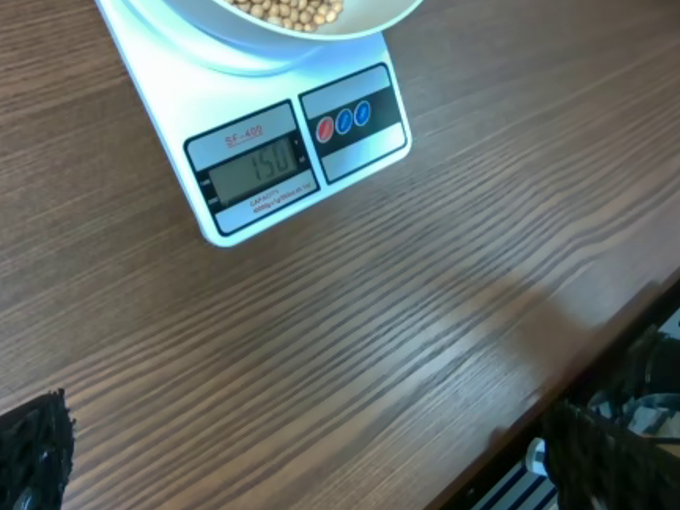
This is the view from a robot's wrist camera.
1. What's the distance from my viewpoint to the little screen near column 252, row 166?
Estimated at 27 centimeters.
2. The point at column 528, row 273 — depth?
It's about 42 centimeters away.
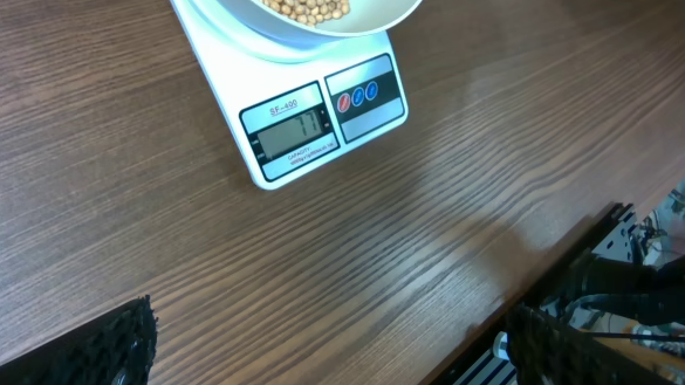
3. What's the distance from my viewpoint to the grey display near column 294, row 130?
Estimated at 28 centimeters.
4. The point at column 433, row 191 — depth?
It's about 37 centimeters away.
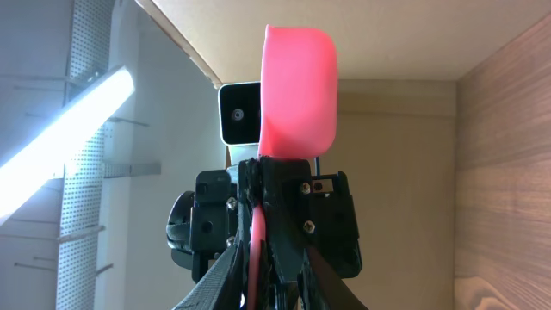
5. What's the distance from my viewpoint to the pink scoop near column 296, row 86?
Estimated at 12 centimeters.
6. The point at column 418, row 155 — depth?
It's about 87 centimeters away.
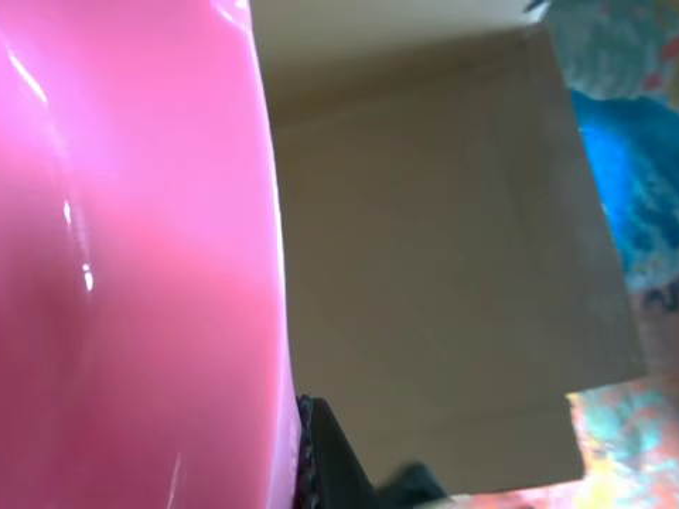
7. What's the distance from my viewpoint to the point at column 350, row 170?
Estimated at 90 centimeters.
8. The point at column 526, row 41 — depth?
It's about 84 centimeters away.
